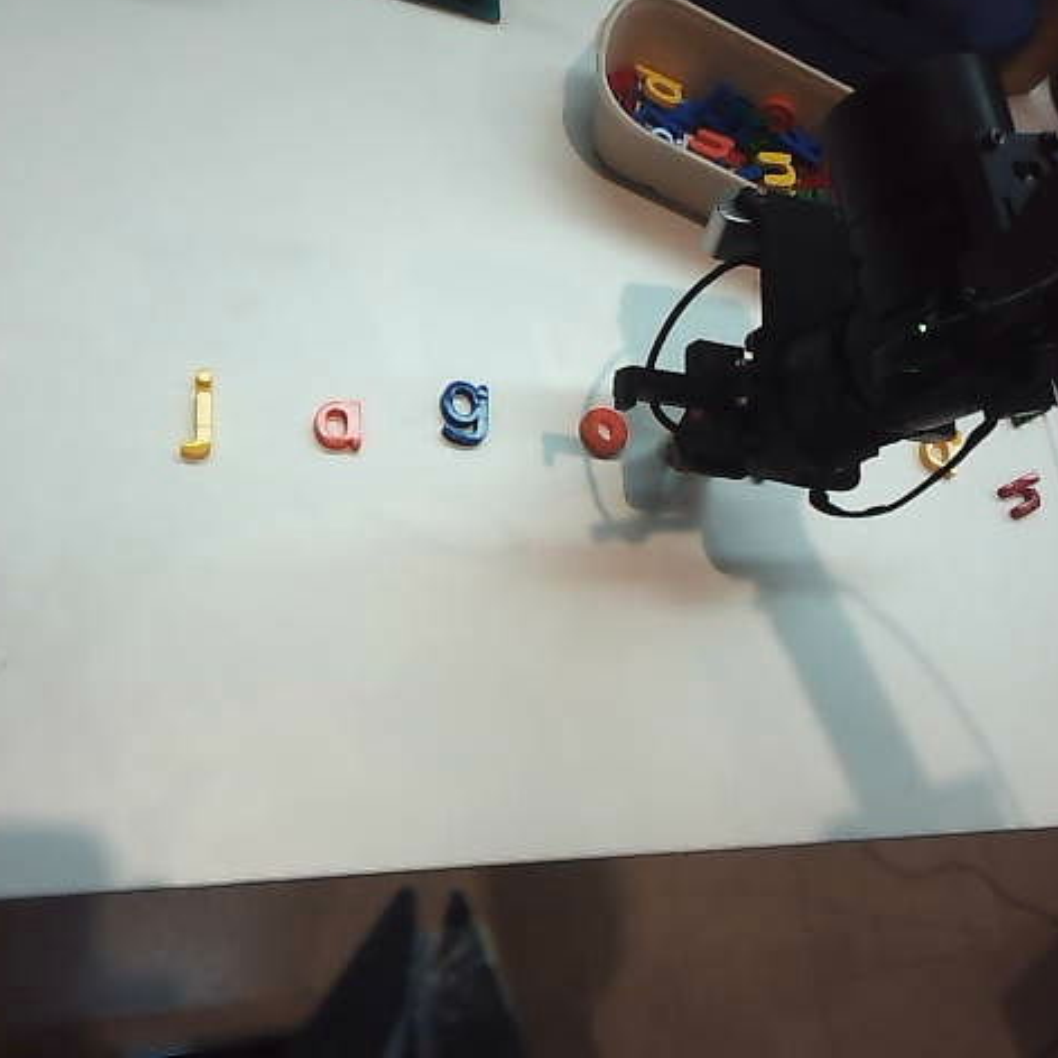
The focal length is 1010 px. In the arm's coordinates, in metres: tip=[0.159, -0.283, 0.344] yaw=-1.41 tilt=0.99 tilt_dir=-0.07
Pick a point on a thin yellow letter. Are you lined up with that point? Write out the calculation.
Thin yellow letter: at (198, 415)
Spot straight below the gripper: (139, 994)
Gap right in the image ≈ -0.033 m, after correcting for the viewing angle (in raw pixels, the point is right of the landing spot)
Gap up in the image ≈ 0.224 m
Image right, in the arm's axes = (cos(yaw), sin(yaw)) = (cos(-1.41), sin(-1.41)) = (0.160, -0.987)
Image up, in the arm's axes = (-sin(yaw), cos(yaw)) = (0.987, 0.160)
Move = gap right · image right + gap up · image up = -0.033 · (0.160, -0.987) + 0.224 · (0.987, 0.160) = (0.216, 0.068) m
Goal = tip + move = (0.159, -0.283) + (0.216, 0.068) = (0.375, -0.215) m
Distance to move = √(0.216² + 0.068²) = 0.226 m
Lined up (within 0.02 m)? 0.226 ≥ 0.02, so no
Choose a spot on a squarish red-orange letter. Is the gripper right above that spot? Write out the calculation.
Squarish red-orange letter: at (335, 427)
Spot straight below the gripper: (139, 994)
Gap right in the image ≈ 0.026 m
Gap up in the image ≈ 0.233 m
Image right, in the arm's axes = (cos(yaw), sin(yaw)) = (cos(-1.41), sin(-1.41)) = (0.160, -0.987)
Image up, in the arm's axes = (-sin(yaw), cos(yaw)) = (0.987, 0.160)
Move = gap right · image right + gap up · image up = 0.026 · (0.160, -0.987) + 0.233 · (0.987, 0.160) = (0.234, 0.012) m
Goal = tip + move = (0.159, -0.283) + (0.234, 0.012) = (0.393, -0.271) m
Distance to move = √(0.234² + 0.012²) = 0.234 m
Lined up (within 0.02 m)? 0.234 ≥ 0.02, so no
